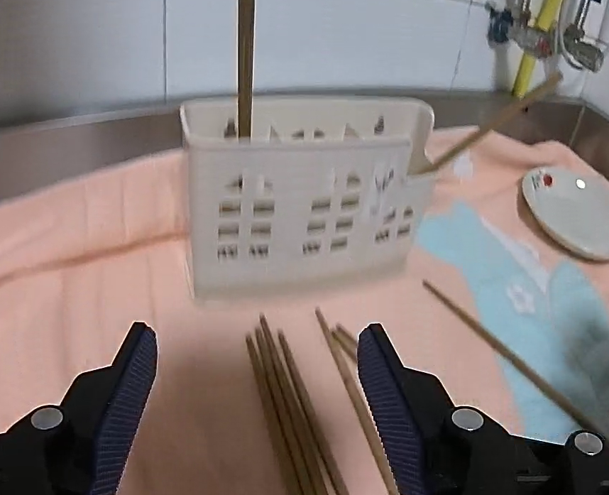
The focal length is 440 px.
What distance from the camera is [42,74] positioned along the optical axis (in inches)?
11.24

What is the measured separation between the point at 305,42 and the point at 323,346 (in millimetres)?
265

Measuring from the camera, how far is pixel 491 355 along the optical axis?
0.330 m

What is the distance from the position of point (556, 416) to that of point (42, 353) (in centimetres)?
38.9

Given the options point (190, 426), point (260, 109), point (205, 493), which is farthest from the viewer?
point (260, 109)

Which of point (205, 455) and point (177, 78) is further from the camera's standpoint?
point (177, 78)

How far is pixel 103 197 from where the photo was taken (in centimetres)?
32.7

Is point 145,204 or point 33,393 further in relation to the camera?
point 145,204

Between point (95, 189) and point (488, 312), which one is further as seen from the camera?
point (488, 312)

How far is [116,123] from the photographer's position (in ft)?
1.039

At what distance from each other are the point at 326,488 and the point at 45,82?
0.361m

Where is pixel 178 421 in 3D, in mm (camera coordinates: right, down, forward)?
(-76, 110, 251)

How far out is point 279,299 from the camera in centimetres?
34.5

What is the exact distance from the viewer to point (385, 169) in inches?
11.44

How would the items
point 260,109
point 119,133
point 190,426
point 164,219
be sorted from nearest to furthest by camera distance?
1. point 190,426
2. point 260,109
3. point 119,133
4. point 164,219

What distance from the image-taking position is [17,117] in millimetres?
296

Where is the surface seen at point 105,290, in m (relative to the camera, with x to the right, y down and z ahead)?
(-0.156, 0.035, 0.319)

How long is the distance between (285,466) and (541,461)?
0.657 feet

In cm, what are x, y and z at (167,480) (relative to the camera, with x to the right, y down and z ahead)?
(-7.5, 13.7, 22.0)

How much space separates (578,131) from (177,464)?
0.721 meters

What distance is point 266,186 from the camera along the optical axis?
0.886 ft

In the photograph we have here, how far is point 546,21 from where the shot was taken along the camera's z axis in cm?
44.2

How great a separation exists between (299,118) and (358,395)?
7.94 inches
